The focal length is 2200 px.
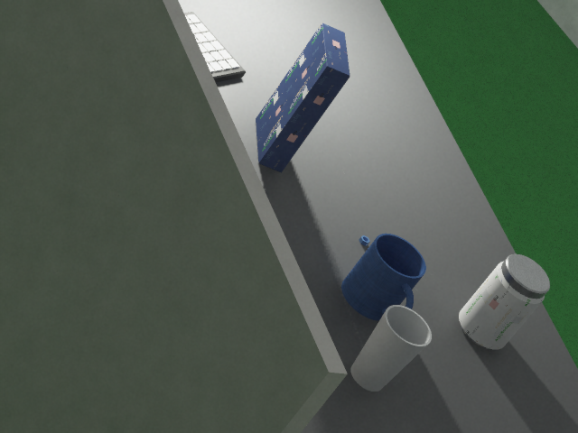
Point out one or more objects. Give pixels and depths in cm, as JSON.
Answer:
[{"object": "cup", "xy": [390, 347], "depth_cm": 279.6}, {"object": "jar", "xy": [504, 301], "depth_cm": 300.0}]

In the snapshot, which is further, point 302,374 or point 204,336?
point 204,336

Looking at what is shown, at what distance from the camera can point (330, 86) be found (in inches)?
118.40

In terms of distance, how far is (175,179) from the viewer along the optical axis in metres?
2.081

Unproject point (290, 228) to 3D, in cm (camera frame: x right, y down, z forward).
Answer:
(0.2, 1.7, 301.8)

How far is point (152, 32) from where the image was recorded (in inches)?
84.47

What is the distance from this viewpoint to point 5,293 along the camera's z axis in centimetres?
232.2

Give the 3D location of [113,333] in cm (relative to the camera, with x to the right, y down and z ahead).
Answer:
(-17.1, 11.4, 213.9)

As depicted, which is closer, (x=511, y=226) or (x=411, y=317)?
(x=411, y=317)

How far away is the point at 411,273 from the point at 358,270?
79mm

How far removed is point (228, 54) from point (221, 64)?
34mm

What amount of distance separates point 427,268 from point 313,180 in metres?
0.204

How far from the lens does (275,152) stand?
3078 millimetres

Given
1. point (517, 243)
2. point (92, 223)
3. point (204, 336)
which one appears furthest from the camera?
point (517, 243)

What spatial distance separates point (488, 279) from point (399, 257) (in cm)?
13.2

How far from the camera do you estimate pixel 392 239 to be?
9.764 ft

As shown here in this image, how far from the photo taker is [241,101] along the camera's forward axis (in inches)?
125.25

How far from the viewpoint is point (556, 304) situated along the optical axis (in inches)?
187.06
